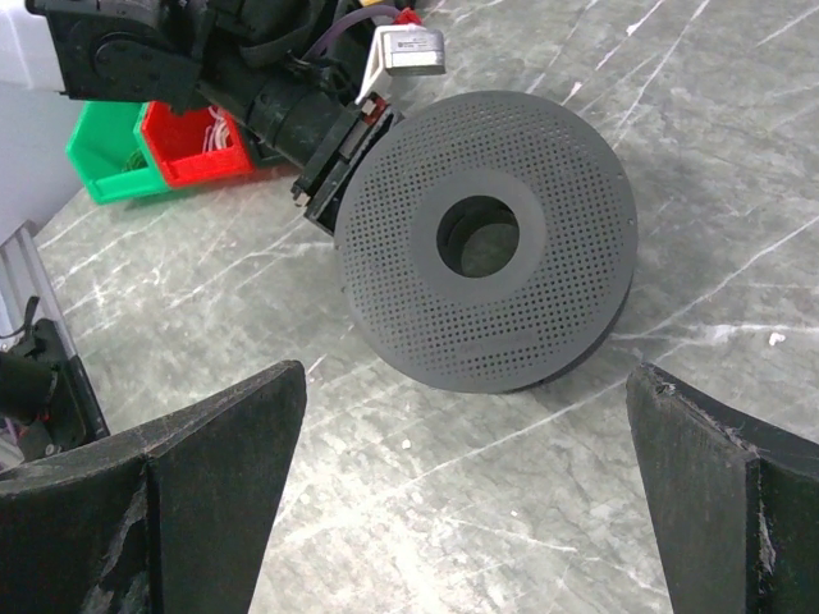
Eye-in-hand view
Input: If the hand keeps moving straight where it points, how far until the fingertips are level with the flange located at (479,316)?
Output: 5 inches.
